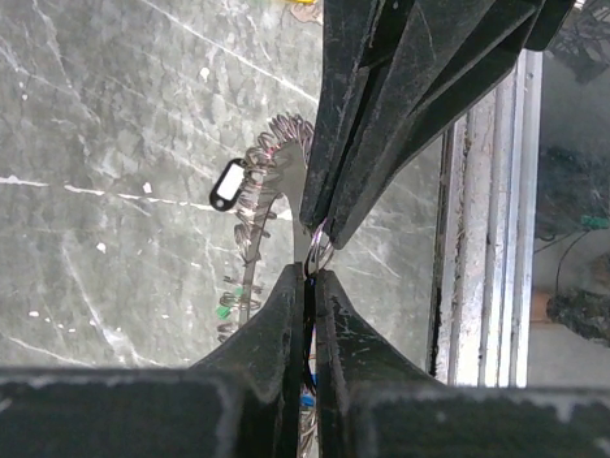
Give the 3D distance separating pixel column 484, row 268 and pixel column 483, row 367. (Unit: inches) No need to be exact. Just the number.

3

Give the 3D distance separating pixel column 455, row 31 and pixel column 16, row 345. (Unit: inches) No need to be exact. Just the number.

16

Give the 3D distance separating pixel column 295, row 56 and pixel column 86, row 319. (Unit: inches) No need to be exact. Just the number.

11

Please report the distance between the lens and pixel column 16, row 345. (Unit: inches) No need to be exact. Just the number.

15

Camera-to-pixel column 86, row 319 range (inches)? No need to be exact. Just the number.

16

Does pixel column 77, row 229 appear closer to the camera than pixel column 455, row 31 in this picture?

No

Is pixel column 483, row 367 out past 30 inches from the camera?

No

Please report the distance between the lens and pixel column 484, row 268. (Unit: inches) No need to be exact. Just the number.

18

